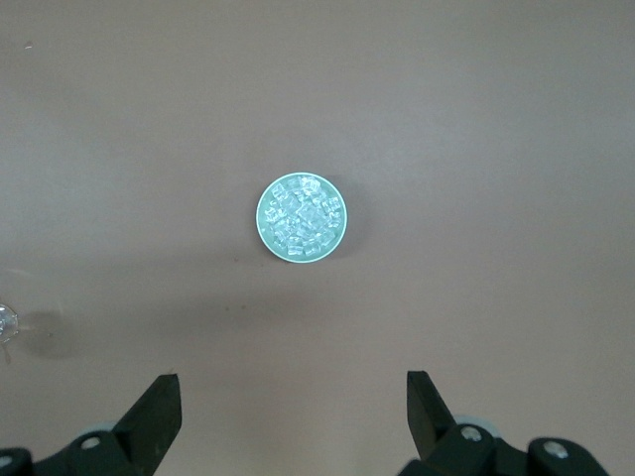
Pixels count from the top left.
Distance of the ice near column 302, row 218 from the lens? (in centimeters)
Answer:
58.4 cm
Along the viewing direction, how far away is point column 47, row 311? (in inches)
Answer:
25.3 in
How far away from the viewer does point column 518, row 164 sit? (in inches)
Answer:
24.0 in
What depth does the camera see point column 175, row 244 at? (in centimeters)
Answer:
62.8 cm
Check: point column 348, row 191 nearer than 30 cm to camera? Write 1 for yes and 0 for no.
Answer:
0
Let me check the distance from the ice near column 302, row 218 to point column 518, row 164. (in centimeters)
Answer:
35.6 cm
